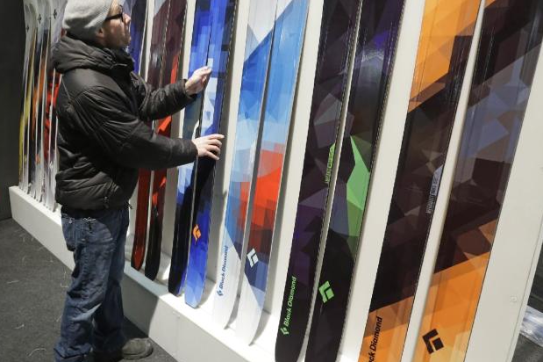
1. Tell me if the black puffy jacket at (110, 126) is wider than 30cm. True or false?
true
